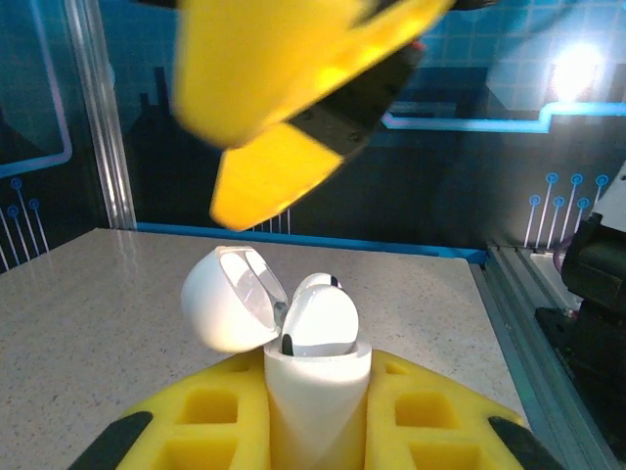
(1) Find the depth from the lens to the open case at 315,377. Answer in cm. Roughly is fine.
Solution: 6 centimetres
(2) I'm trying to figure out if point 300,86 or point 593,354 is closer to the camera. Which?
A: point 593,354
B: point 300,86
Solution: B
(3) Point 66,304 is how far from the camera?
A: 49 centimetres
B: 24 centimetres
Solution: A
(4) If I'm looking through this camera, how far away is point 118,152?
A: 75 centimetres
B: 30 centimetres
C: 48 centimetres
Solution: A
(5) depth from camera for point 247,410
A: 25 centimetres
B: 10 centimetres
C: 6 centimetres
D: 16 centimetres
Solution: C
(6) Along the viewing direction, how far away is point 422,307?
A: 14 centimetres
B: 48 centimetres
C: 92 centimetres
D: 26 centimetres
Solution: B
